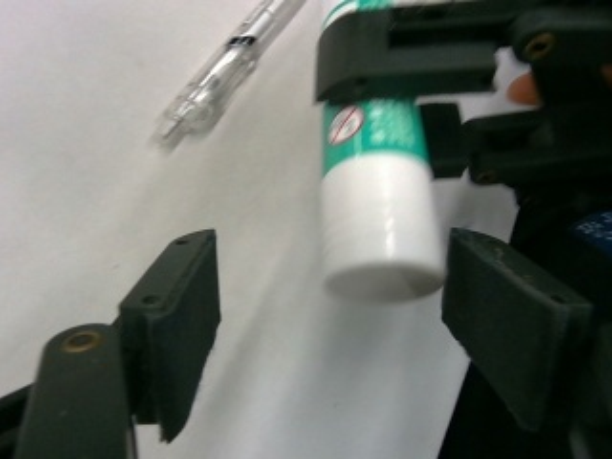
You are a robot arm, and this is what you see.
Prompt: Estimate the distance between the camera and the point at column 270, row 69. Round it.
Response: 8 inches

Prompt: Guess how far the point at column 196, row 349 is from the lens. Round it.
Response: 3 inches

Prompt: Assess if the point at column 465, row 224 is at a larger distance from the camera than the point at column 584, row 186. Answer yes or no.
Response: yes

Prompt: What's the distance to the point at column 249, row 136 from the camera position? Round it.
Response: 7 inches

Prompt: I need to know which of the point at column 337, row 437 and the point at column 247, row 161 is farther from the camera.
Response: the point at column 247, row 161

